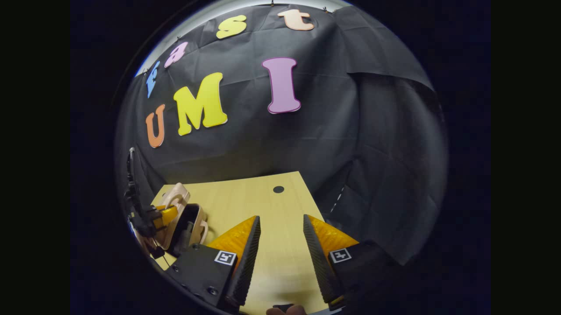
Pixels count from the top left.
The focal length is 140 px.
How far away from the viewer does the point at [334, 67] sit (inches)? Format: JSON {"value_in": 20.6}
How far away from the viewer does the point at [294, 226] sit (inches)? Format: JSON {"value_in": 19.7}
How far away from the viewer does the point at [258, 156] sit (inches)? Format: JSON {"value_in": 29.9}
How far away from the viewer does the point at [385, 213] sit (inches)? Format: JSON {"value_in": 24.1}
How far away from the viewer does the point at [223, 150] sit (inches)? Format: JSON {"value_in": 28.2}
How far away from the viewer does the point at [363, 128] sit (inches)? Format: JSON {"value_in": 26.1}
